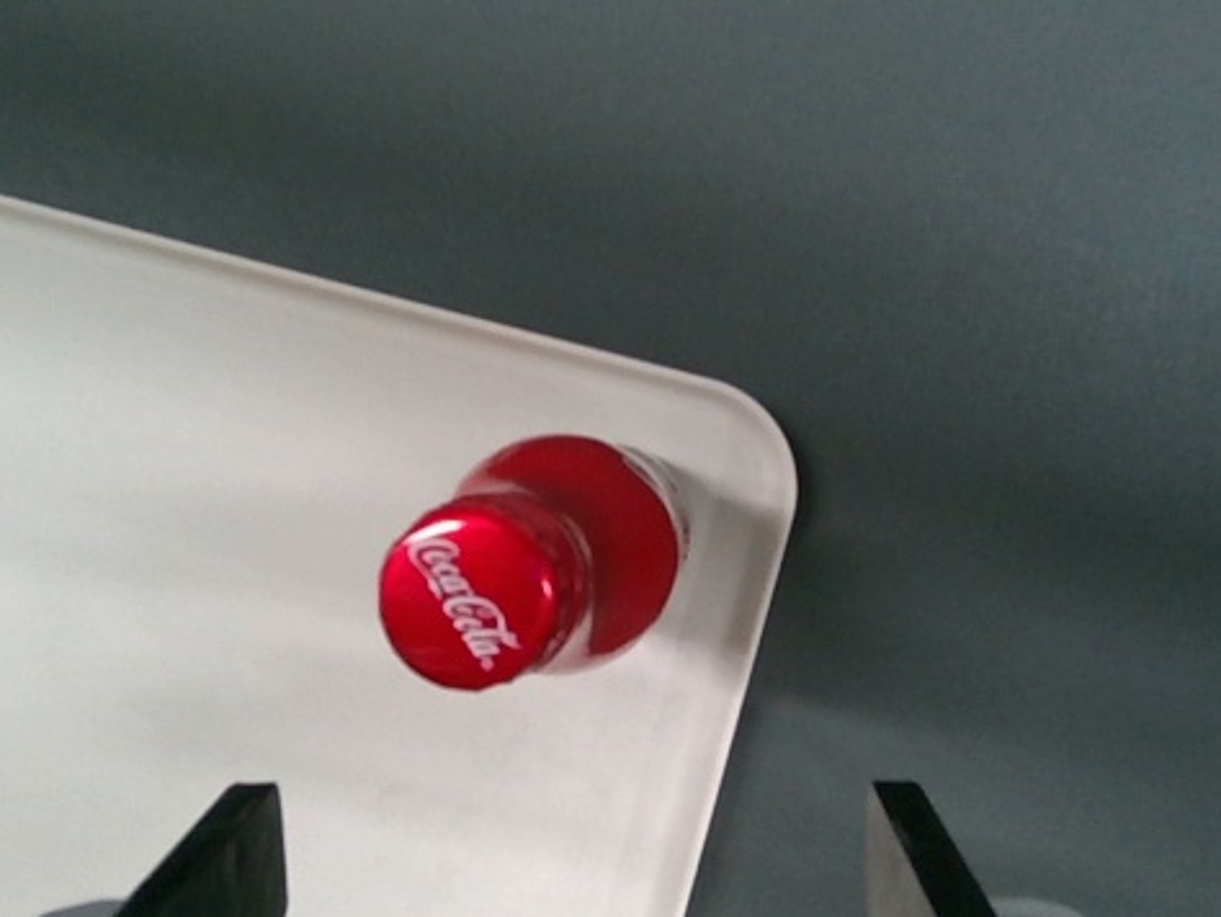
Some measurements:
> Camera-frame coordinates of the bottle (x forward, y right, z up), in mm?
(173, -13, -17)
